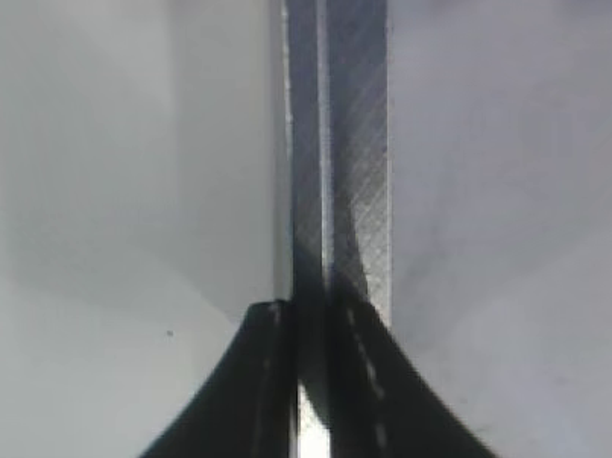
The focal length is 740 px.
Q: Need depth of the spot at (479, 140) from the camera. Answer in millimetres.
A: 112 millimetres.
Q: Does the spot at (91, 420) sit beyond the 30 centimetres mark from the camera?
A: No.
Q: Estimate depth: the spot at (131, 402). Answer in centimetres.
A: 13.4 centimetres.
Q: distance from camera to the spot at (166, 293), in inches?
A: 5.0 inches.
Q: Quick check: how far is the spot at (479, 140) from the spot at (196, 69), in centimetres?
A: 4.4 centimetres.
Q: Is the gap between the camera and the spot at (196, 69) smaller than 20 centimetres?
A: Yes.
